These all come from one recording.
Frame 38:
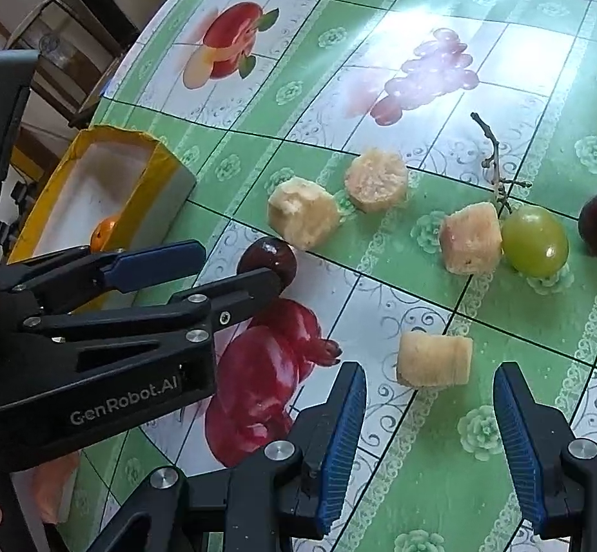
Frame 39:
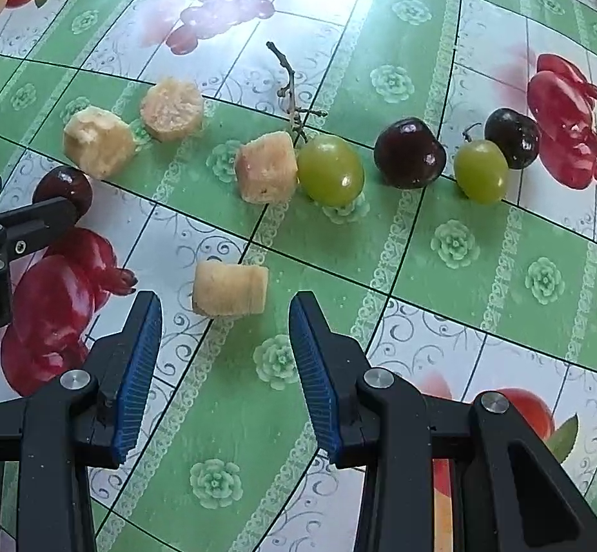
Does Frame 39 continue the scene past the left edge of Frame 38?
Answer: no
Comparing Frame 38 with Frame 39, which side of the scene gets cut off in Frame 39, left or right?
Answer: left
